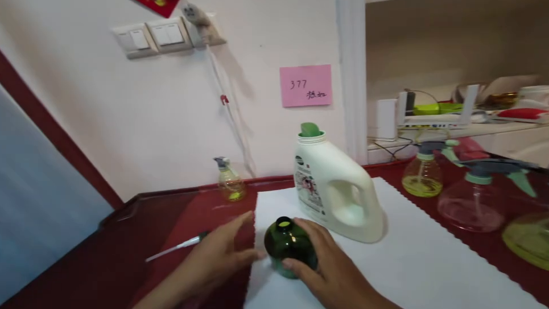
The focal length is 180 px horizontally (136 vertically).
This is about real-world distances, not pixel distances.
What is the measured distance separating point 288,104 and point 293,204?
1.187 ft

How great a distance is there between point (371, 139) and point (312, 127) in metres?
0.40

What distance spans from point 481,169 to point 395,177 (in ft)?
0.88

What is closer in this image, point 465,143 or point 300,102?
point 300,102

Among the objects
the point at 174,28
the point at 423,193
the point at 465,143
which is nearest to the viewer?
the point at 174,28

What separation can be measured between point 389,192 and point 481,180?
0.614 ft

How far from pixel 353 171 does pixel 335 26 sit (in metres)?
0.46

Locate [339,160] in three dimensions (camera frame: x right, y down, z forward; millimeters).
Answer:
(111, 13, 312)

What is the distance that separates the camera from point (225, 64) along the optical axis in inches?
16.96

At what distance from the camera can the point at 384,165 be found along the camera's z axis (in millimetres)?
590

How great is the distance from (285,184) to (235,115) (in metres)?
0.34

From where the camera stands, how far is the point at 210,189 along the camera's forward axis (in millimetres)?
624

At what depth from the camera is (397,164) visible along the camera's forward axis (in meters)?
0.59

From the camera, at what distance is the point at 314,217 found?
0.42m

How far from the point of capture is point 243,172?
2.061 feet

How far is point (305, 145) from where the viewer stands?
1.113 feet

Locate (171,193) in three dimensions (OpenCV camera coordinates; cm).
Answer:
(-36.2, 17.7, 65.2)

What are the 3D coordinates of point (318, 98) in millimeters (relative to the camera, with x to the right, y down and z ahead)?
(125, -209, 489)

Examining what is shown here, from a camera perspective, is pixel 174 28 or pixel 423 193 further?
pixel 423 193

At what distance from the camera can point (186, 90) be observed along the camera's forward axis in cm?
47.1

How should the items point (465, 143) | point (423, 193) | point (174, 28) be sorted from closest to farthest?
point (174, 28) < point (423, 193) < point (465, 143)

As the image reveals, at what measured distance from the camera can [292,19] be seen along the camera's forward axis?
15.27 inches
